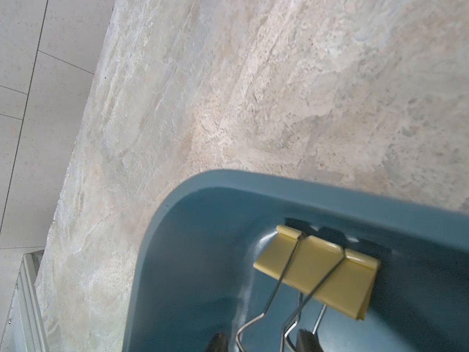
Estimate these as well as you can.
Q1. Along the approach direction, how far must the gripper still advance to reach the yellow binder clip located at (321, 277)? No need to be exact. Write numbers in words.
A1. two centimetres

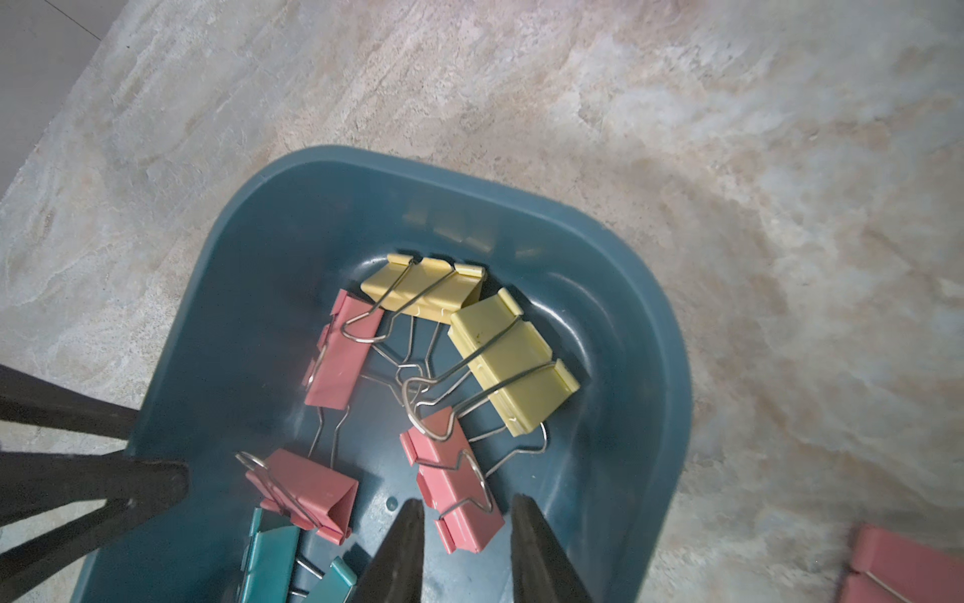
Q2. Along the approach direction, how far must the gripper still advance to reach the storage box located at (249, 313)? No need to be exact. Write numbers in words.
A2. six centimetres

